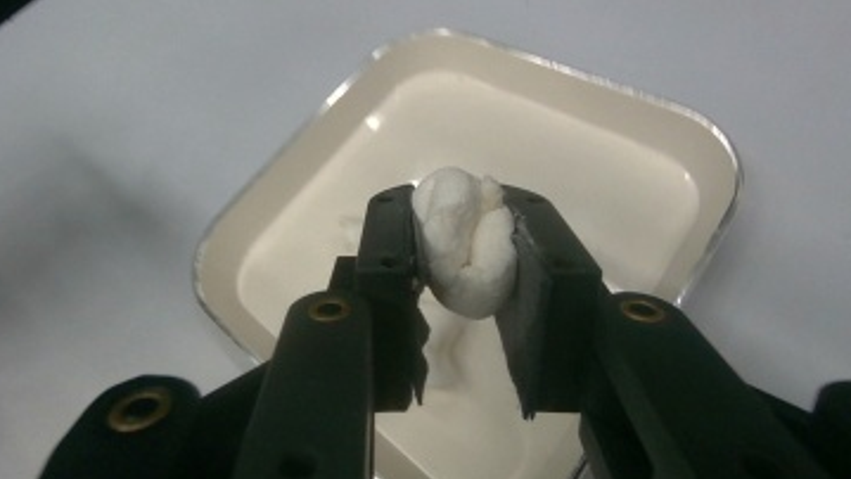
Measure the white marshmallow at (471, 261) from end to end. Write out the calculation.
True size: about 2.8 cm
Endpoints: (456, 168), (481, 318)
Apparent size = sqrt((481 - 456)^2 + (318 - 168)^2) = 152 px
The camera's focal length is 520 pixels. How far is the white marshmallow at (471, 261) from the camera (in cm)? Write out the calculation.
Depth = focal length * true size / apparent size = 520 * 2.8 / 152 = 9.6 cm
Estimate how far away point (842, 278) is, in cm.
15.0
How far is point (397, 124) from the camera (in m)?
0.23
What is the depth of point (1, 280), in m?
0.24
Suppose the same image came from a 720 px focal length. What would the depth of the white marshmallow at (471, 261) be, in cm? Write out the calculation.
Depth = focal length * true size / apparent size = 720 * 2.8 / 152 = 13.3 cm
